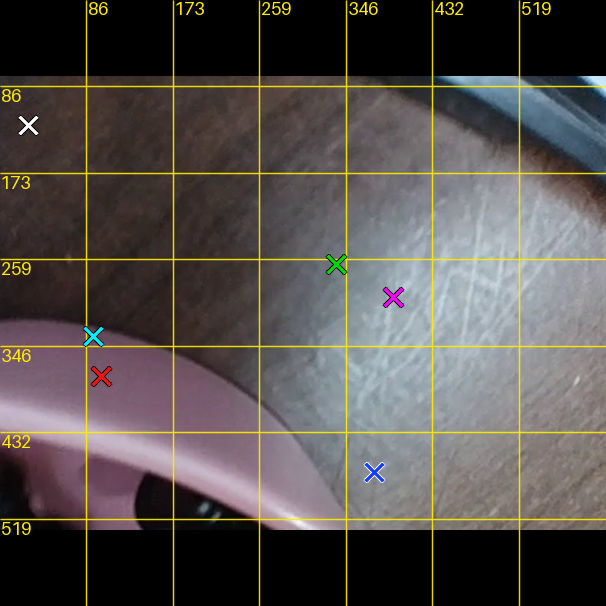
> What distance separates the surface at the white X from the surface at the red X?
A string stretched from the surface at the white X to the surface at the red X would measure 1.8 inches.
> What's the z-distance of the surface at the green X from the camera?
The camera sees the surface at the green X at a depth of 3.5 inches.
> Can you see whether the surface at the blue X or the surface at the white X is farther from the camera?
In this photo, of the surface at the blue X and the surface at the white X, the more distant one is the surface at the blue X.
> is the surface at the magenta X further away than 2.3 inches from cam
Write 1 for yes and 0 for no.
1
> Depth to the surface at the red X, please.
From the viewpoint of this photo, the surface at the red X is 2.5 inches away.
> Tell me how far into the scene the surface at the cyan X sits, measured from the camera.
Looking through the camera, the surface at the cyan X is about 3.1 inches away.
